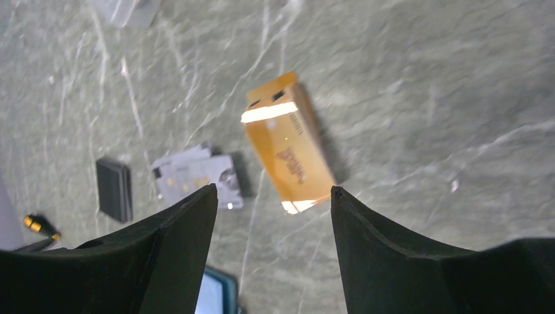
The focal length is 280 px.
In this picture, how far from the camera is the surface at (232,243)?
around 32.7 cm
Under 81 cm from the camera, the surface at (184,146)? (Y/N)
Y
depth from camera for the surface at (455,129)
around 19.6 cm
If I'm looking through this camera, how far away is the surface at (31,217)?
around 55.1 cm
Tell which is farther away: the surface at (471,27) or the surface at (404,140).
the surface at (404,140)
